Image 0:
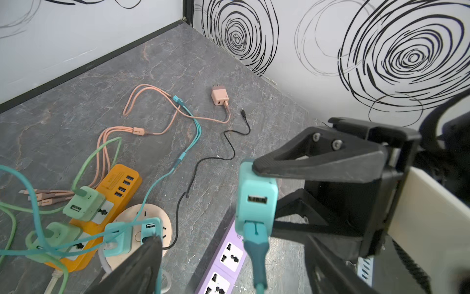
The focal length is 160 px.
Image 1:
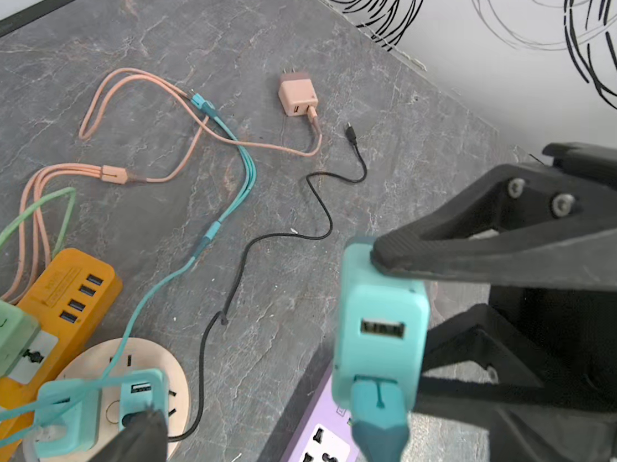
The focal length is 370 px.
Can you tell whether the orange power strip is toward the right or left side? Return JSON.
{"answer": "left"}
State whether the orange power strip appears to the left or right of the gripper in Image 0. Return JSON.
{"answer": "left"}
